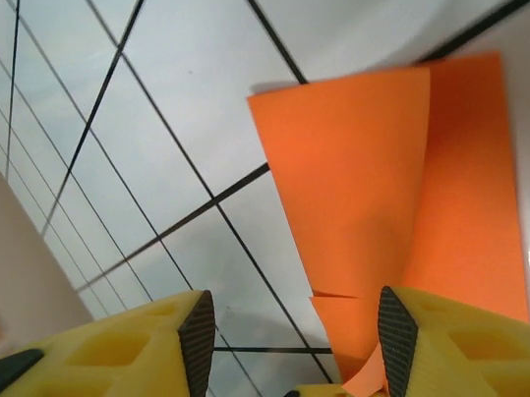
gripper to the orange sheet at [391, 161]: go left or go right?
=> right
Distance the end effector must still advance to draw level with the orange sheet at [391, 161] in cm? Just the number.
=> 5.1
According to the camera on the gripper, do we move up or down to point at the orange sheet at [391, 161]?
=> up
